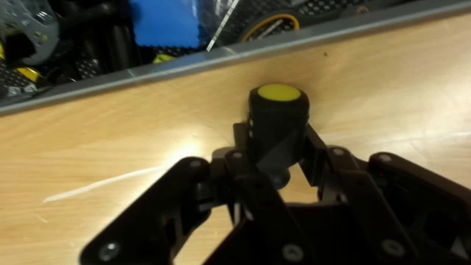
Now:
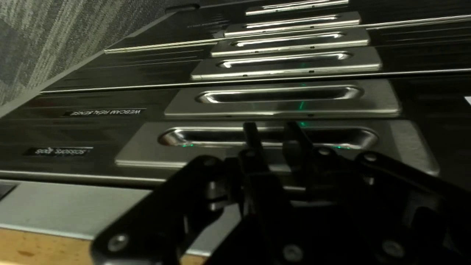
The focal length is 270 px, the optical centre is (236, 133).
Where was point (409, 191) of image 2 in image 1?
on the gripper
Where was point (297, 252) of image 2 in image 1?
on the gripper
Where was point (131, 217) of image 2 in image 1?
on the gripper
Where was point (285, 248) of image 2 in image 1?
on the gripper
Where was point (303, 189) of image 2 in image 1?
moved
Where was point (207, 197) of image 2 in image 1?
on the gripper
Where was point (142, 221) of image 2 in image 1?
on the gripper
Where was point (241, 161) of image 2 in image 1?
on the gripper
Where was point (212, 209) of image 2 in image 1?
on the gripper
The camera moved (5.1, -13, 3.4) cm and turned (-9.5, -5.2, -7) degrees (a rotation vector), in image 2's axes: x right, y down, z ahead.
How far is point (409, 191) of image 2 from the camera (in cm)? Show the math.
In image 1: it moves with the camera, so can't triangulate
Depth ≈ 10.4 cm
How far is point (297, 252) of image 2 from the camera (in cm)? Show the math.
In image 1: it moves with the camera, so can't triangulate
Depth ≈ 6.8 cm
